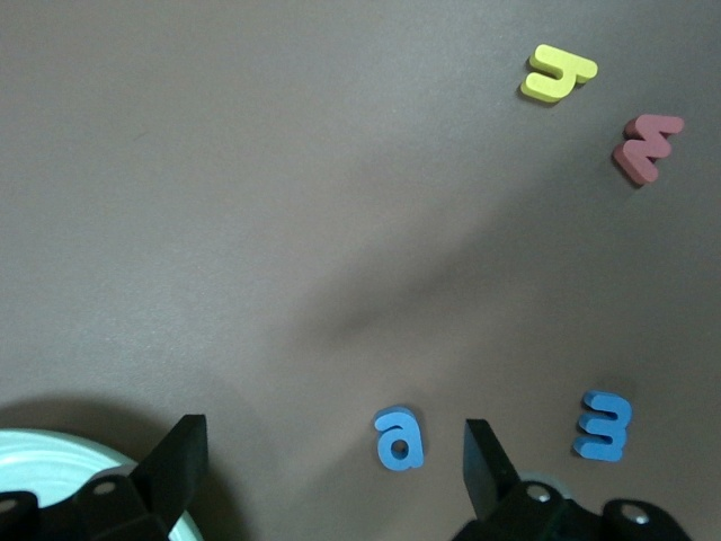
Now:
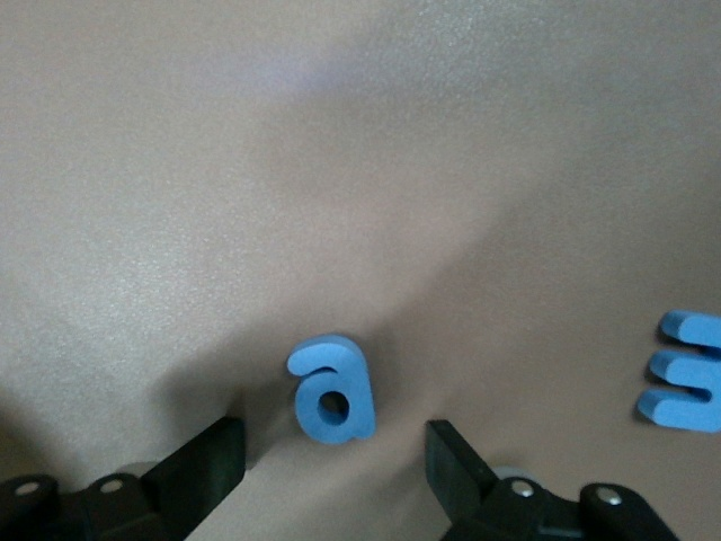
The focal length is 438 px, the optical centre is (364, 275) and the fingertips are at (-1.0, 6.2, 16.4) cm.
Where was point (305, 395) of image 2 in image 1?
[384, 442]
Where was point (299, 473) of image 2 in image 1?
[377, 488]
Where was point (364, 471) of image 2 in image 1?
[416, 487]
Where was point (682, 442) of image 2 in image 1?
[599, 468]
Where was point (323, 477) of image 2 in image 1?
[392, 491]
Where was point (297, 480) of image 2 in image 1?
[376, 492]
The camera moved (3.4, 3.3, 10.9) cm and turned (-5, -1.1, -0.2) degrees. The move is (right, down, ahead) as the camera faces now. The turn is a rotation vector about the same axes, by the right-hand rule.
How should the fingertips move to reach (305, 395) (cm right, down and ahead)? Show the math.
Same point in image 1: (384, 442)
Lens distortion: small
Without the rotation = (384, 442) rotated by (5, 1.1, 0.2) degrees = (391, 400)
Shift in x = 391 - 305 = 86 px
Pixels from centre = 391 - 364 = 27 px
Depth = (focal length × move right - pixels from centre × move ahead) / shift = (438 × 3.4 - 27 × 10.9) / 86 = (1489.2 - 294.3) / 86 = 1194.9 / 86 = 13.9 cm
Right of the camera = (x - centre x) × depth / focal length = (305 - 364) × 13.9 / 438 = -1.9 cm
Down from the camera = (y - centre y) × depth / focal length = (395 - 275) × 13.9 / 438 = 3.8 cm
From the fingertips = (right, down, depth) - fingertips = (-1.9, 3.8, 13.9) - (-1.0, 6.2, 16.4) = (-0.9, -2.4, -2.5) cm
Would closing now pinch that exact spot? no
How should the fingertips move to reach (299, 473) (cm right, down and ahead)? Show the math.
Same point in image 1: (377, 488)
Lens distortion: small
Without the rotation = (377, 488) rotated by (5, 1.1, 0.2) degrees = (384, 443)
Shift in x = 384 - 299 = 85 px
Pixels from centre = 384 - 364 = 20 px
Depth = (focal length × move right - pixels from centre × move ahead) / shift = (438 × 3.4 - 20 × 10.9) / 85 = (1489.2 - 218) / 85 = 1271.2 / 85 = 15.0 cm
Right of the camera = (x - centre x) × depth / focal length = (299 - 364) × 15.0 / 438 = -2.2 cm
Down from the camera = (y - centre y) × depth / focal length = (473 - 275) × 15.0 / 438 = 6.8 cm
From the fingertips = (right, down, depth) - fingertips = (-2.2, 6.8, 15.0) - (-1.0, 6.2, 16.4) = (-1.2, 0.6, -1.4) cm
Would closing now pinch that exact spot? yes
